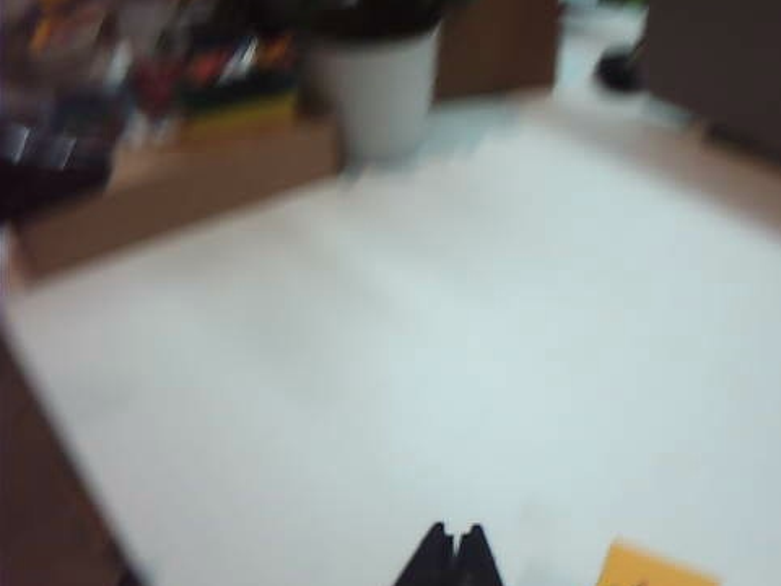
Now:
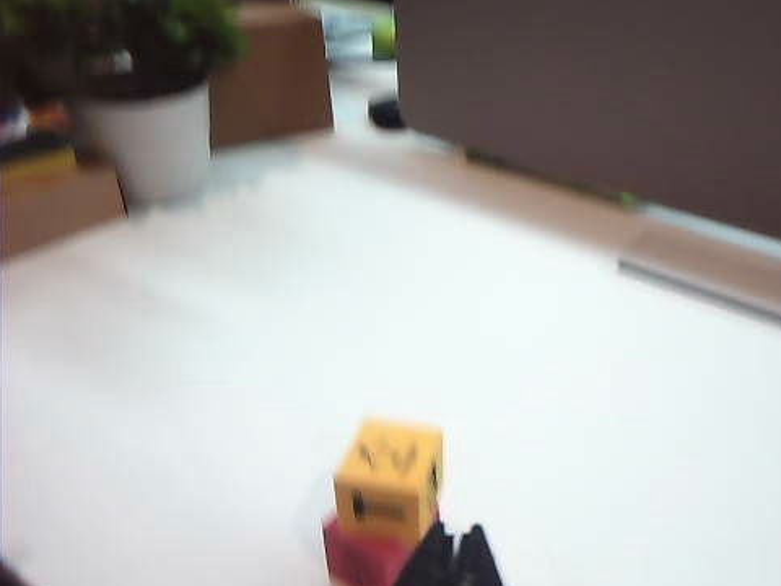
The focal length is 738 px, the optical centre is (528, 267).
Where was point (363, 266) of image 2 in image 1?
[586, 265]
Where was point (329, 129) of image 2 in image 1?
[550, 86]
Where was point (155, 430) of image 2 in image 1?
[348, 450]
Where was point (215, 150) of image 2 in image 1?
[435, 104]
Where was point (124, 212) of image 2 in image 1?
[338, 170]
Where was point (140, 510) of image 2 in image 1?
[324, 559]
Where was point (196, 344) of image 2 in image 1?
[398, 342]
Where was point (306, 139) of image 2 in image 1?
[527, 96]
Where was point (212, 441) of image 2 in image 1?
[408, 478]
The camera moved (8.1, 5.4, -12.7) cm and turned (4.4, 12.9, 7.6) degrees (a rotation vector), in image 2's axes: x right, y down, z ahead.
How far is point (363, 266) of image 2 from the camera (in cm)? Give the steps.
Same point in image 1: (586, 265)
Lens distortion: small
Corrected for the turn = (586, 265) rotated by (-4.4, -12.9, -7.6) degrees = (422, 325)
Disparity in x = 422 - 363 = 59 px
Pixels from centre = 422 - 528 = -106 px
Depth = (focal length * move right - pixels from centre * move ahead) / disparity = (738 * 8.1 - (-106) * (-12.7)) / 59 = (5977.8 - 1346.2) / 59 = 4631.6 / 59 = 78.5 cm
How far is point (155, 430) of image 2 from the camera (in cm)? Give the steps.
Same point in image 1: (348, 450)
Lens distortion: small
Corrected for the turn = (348, 450) rotated by (-4.4, -12.9, -7.6) degrees = (185, 566)
Disparity in y = 566 - 430 = 136 px
Pixels from centre = 566 - 267 = 299 px
Depth = (focal length * move down - pixels from centre * move ahead) / disparity = (738 * 5.4 - 299 * (-12.7)) / 136 = (3985.2 - (-3797.3)) / 136 = 7782.5 / 136 = 57.2 cm
